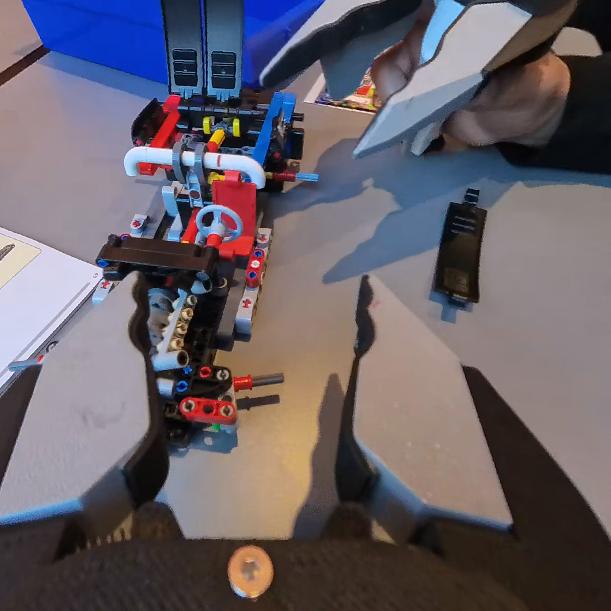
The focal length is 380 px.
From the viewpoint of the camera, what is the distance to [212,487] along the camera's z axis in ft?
0.52

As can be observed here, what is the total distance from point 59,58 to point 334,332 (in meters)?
0.44

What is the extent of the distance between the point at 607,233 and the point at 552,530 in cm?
27.7

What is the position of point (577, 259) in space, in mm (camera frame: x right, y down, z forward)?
(165, -28, 260)

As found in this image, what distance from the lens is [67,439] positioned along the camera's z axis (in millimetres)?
65

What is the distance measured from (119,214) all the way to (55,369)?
0.20m

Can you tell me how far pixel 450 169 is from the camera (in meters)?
0.31

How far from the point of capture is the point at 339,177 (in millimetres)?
293

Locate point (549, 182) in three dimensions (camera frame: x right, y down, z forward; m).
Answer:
(0.174, -0.090, 0.305)

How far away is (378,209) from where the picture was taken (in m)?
0.27

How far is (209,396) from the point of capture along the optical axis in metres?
0.16

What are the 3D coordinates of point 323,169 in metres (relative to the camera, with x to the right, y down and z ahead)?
(0.011, -0.105, 0.297)

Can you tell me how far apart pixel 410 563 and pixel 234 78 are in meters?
0.26

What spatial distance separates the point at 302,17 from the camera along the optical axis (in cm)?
34.1

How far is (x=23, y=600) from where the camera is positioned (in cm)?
4.2

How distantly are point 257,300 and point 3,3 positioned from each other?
2.023ft

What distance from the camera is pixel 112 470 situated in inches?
2.42

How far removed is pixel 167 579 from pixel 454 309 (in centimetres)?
21.0
